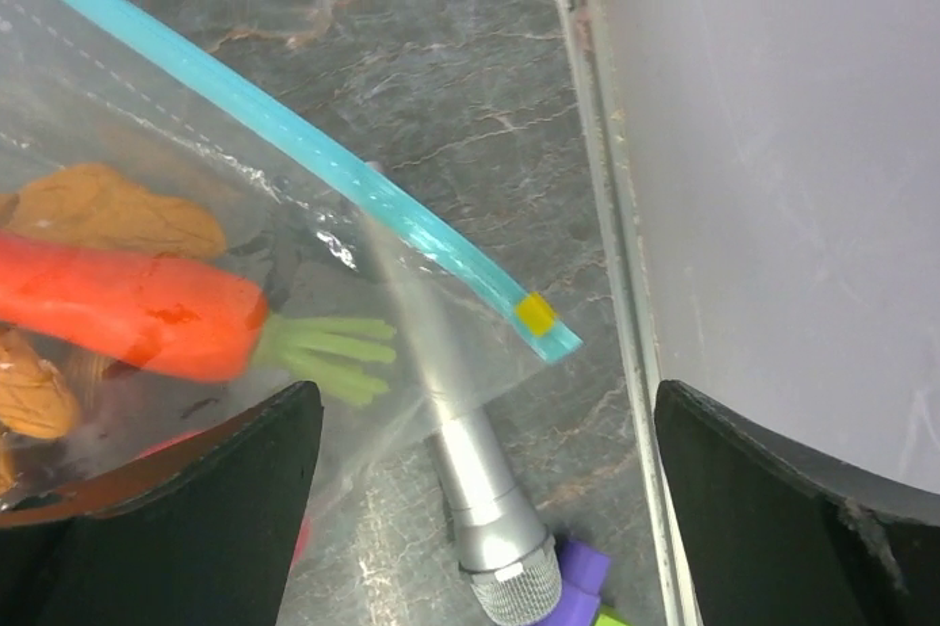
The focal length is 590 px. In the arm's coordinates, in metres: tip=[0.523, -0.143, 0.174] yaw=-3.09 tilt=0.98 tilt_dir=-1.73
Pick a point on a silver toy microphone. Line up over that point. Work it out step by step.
Silver toy microphone: at (503, 539)
Going straight down, the gripper lands at: (400, 376)
Gap right in the picture ≈ 0.043 m
Gap up in the picture ≈ -0.076 m
Picture right, in the arm's axes = (cos(yaw), sin(yaw)) = (cos(-3.09), sin(-3.09)) = (-0.999, -0.052)
Picture up, in the arm's axes = (-sin(yaw), cos(yaw)) = (0.052, -0.999)
Move = gap right × picture right + gap up × picture up = 0.043 × (-0.999, -0.052) + (-0.076) × (0.052, -0.999) = (-0.047, 0.074) m
Target = tip + move = (0.523, -0.143) + (-0.047, 0.074) = (0.476, -0.069) m
Length of the move = √((-0.047)² + 0.074²) = 0.088 m
Lined up already (within 0.02 m)? 0.088 ≥ 0.02, so no
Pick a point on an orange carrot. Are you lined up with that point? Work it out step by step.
Orange carrot: at (164, 313)
Going straight down, the gripper lands at: (400, 376)
Gap right in the picture ≈ -0.090 m
Gap up in the picture ≈ 0.024 m
Picture right, in the arm's axes = (cos(yaw), sin(yaw)) = (cos(-3.09), sin(-3.09)) = (-0.999, -0.052)
Picture up, in the arm's axes = (-sin(yaw), cos(yaw)) = (0.052, -0.999)
Move = gap right × picture right + gap up × picture up = -0.090 × (-0.999, -0.052) + 0.024 × (0.052, -0.999) = (0.091, -0.019) m
Target = tip + move = (0.523, -0.143) + (0.091, -0.019) = (0.614, -0.162) m
Length of the move = √(0.091² + (-0.019)²) = 0.093 m
Lined up (within 0.02 m)? 0.093 ≥ 0.02, so no
